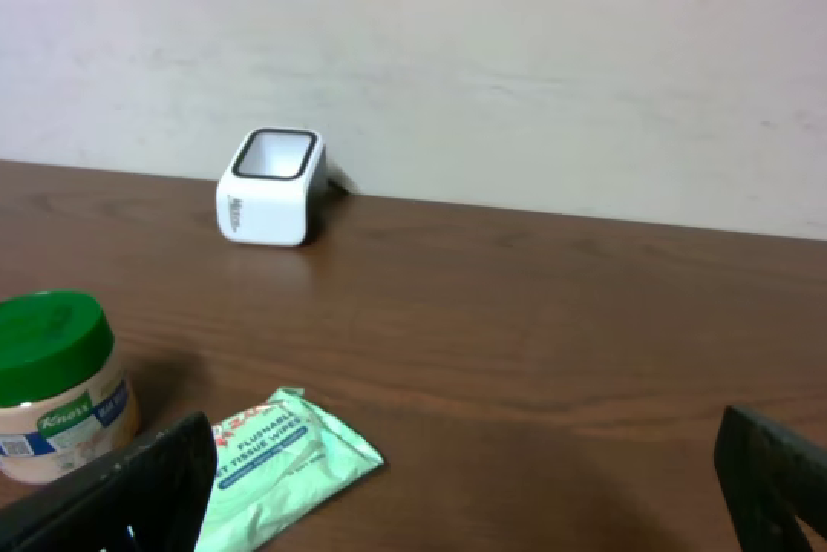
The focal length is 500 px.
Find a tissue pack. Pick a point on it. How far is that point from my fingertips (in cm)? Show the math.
Where the fingertips would meet: at (458, 456), depth ≈ 9.5 cm
Tissue pack: at (281, 460), depth ≈ 24.9 cm
Forward = object depth − fingertip depth = 24.9 − 9.5 = 15.4 cm
Right of the fingertips ≈ -9.0 cm
Down from the fingertips ≈ 5.9 cm
Total distance = √(forward² + right² + down²) = √(15.4² + (-9.0)² + 5.9²) = 18.8 cm
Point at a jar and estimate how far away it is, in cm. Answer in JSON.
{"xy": [43, 384], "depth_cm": 22.6}
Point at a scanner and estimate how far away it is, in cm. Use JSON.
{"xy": [270, 187], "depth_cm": 46.2}
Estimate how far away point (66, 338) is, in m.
0.234
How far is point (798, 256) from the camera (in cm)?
54.8
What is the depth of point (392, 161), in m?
0.599
